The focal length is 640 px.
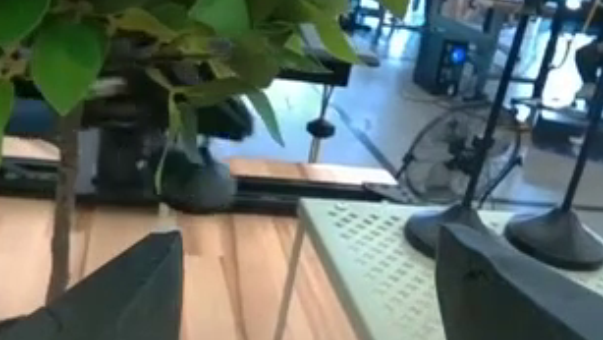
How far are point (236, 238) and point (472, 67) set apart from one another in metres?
4.524

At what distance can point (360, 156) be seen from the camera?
349.3 centimetres

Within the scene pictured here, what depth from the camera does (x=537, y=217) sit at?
477 mm

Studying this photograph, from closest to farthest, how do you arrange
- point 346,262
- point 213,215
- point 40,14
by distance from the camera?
point 40,14
point 346,262
point 213,215

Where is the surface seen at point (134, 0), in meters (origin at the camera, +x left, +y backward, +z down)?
(0.050, -0.187, -0.051)

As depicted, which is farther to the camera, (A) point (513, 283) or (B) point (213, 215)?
(B) point (213, 215)

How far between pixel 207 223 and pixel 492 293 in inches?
26.34

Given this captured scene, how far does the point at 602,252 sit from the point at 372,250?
171 millimetres

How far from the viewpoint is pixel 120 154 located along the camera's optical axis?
0.731m

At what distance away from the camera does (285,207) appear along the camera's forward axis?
2.606 feet

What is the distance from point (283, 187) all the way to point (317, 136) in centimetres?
58.6

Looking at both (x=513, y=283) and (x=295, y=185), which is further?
(x=295, y=185)

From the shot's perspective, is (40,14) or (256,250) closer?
(40,14)

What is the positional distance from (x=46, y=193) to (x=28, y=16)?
588 mm

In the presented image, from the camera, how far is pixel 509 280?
8.6 cm

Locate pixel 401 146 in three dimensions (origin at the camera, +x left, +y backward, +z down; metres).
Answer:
(-0.577, -3.775, -0.142)

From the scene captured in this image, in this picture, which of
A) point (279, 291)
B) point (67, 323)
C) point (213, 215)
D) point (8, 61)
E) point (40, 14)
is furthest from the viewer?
point (213, 215)

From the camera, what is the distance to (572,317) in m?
0.076

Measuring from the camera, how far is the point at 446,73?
501.7 centimetres

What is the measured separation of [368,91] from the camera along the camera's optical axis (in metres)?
4.808

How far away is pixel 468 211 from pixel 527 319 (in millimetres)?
369

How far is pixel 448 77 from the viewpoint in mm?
5019

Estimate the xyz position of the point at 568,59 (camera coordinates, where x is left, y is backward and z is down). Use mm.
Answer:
(-1938, -4751, -807)
